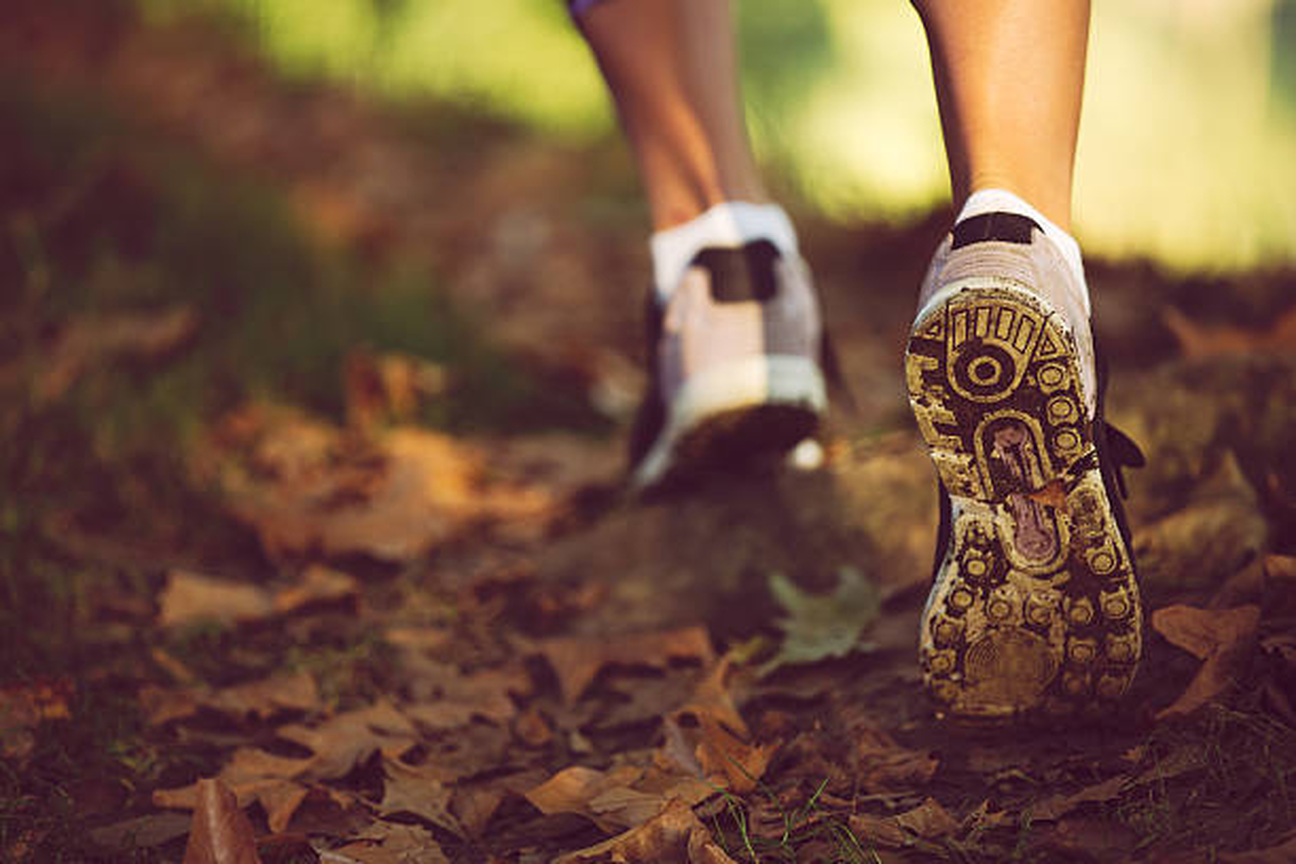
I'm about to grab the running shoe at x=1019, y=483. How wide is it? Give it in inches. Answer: 3.6
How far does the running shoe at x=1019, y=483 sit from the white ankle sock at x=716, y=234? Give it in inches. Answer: 12.1
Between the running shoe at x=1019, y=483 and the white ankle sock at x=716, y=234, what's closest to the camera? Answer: running shoe
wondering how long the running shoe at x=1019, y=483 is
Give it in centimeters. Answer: 22.5
